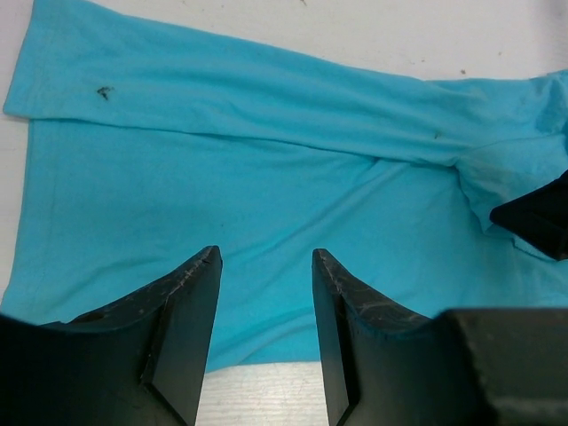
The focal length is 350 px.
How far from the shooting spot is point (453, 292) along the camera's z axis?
33.8cm

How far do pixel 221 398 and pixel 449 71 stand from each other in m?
0.42

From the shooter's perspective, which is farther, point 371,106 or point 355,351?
point 371,106

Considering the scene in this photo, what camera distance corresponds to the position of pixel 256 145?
31.6cm

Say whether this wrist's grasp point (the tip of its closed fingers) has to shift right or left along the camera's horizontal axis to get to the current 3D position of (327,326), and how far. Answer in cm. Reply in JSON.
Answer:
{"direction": "right", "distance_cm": 2.0}

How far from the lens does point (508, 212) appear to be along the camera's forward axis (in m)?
0.32

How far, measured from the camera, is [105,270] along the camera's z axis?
26.1cm

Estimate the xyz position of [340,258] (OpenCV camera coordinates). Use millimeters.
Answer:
(56, 38, 313)

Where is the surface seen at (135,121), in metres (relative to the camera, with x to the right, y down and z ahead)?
(-0.119, -0.080, 0.291)

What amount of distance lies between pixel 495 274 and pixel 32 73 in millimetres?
460

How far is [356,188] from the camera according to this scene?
13.12 inches

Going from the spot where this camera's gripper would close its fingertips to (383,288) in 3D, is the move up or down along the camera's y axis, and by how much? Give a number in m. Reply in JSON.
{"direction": "down", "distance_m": 0.049}

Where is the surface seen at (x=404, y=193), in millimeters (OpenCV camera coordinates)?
(127, -23, 347)

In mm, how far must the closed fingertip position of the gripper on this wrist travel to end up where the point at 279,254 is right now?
151

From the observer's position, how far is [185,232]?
0.28m

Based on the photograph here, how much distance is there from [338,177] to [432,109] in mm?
148

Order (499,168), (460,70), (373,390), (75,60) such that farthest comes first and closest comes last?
1. (460,70)
2. (499,168)
3. (75,60)
4. (373,390)

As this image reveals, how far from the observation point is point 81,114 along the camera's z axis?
280mm

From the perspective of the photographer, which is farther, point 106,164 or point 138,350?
point 106,164

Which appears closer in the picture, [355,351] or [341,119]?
[355,351]

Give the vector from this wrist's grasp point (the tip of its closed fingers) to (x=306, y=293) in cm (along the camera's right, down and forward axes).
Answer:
(3.0, 4.9, 14.8)

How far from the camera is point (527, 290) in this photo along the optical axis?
351mm

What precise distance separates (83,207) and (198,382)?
204mm

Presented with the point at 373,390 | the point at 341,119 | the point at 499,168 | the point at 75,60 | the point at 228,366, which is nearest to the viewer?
the point at 373,390

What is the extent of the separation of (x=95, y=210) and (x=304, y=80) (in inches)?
8.88

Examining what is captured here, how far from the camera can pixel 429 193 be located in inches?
13.94

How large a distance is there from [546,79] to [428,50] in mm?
173
